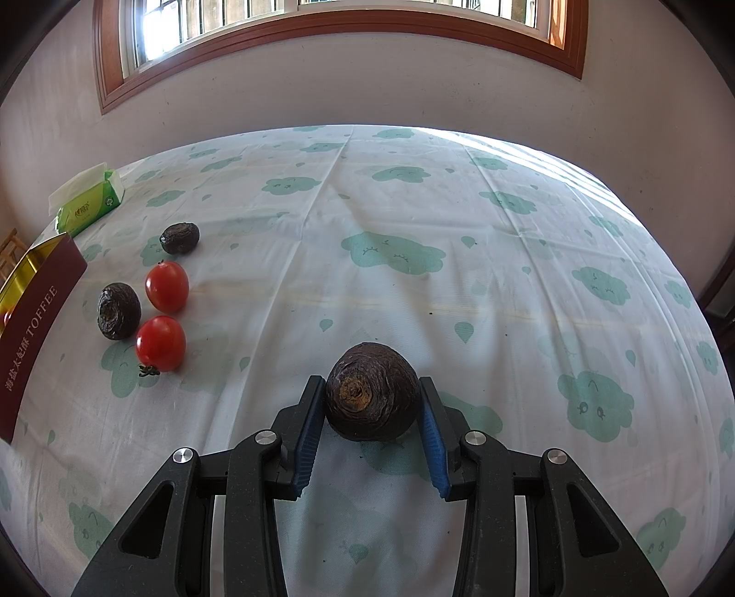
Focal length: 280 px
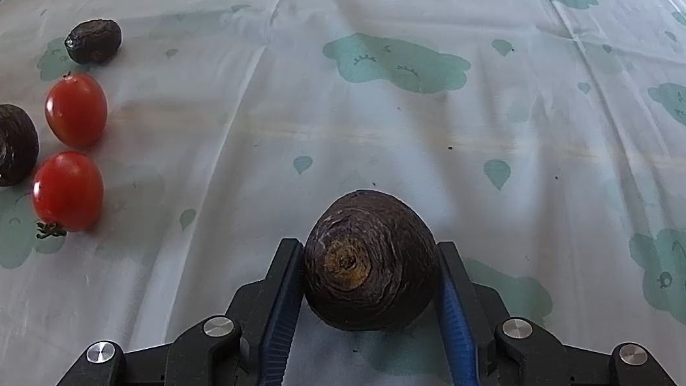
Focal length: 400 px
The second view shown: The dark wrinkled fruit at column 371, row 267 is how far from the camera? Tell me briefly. Approximately 10.1 centimetres.
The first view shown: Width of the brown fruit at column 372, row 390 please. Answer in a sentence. I'd say 3.7 centimetres.
